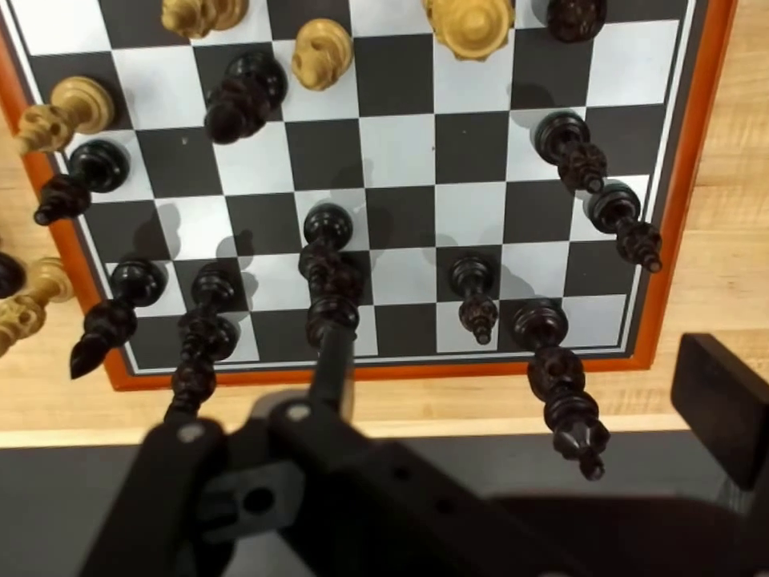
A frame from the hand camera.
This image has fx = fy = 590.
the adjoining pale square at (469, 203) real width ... 3.9 centimetres
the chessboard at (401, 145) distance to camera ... 31.6 centimetres
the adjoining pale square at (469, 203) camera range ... 33.3 centimetres
